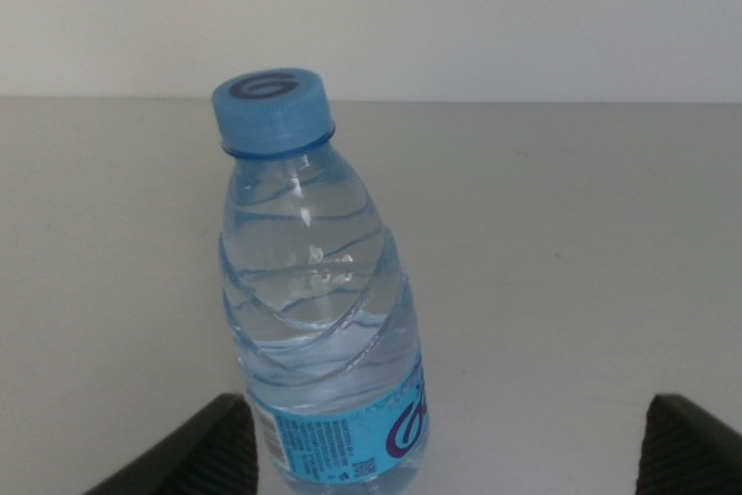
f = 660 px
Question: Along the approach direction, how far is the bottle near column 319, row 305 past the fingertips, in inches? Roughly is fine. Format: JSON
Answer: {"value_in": 3}

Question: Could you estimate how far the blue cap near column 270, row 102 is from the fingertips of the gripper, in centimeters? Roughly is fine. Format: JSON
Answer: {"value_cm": 11}

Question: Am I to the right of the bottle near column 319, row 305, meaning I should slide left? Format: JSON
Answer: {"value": true}

